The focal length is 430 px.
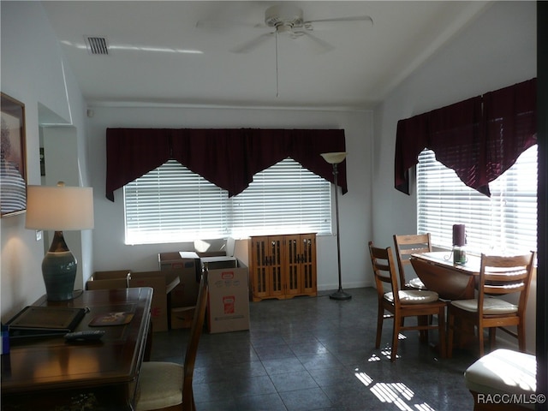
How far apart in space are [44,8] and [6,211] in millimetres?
1827

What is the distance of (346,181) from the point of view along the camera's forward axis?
18.9 ft

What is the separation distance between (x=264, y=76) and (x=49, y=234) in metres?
2.71

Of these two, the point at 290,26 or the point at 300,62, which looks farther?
the point at 300,62

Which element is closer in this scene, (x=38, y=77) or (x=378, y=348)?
(x=38, y=77)

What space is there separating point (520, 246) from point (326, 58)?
2538 mm

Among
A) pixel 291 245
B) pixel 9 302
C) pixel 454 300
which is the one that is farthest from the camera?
pixel 291 245

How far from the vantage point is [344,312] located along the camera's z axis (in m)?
4.77

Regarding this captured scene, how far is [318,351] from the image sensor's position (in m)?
3.65

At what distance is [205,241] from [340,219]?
72.0 inches

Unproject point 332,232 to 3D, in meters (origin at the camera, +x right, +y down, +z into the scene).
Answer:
(0.80, 0.37, 5.87)

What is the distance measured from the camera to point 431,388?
2.94 meters

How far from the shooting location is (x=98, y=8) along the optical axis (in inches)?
129

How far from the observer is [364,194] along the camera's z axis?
590 cm

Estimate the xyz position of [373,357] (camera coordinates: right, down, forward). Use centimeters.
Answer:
(81, 123, 349)

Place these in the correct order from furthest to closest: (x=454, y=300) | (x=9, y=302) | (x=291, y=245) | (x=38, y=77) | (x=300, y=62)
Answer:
(x=291, y=245) > (x=300, y=62) > (x=454, y=300) > (x=38, y=77) > (x=9, y=302)

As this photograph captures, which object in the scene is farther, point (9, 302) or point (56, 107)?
point (56, 107)

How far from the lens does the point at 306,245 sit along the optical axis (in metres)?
5.50

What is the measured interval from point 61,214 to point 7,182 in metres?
0.30

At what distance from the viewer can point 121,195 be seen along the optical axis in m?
5.23

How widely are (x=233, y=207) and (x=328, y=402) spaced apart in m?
3.19

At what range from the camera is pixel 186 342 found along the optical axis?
156 inches

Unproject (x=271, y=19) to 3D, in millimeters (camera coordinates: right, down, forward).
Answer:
(-16, -1400, 3227)
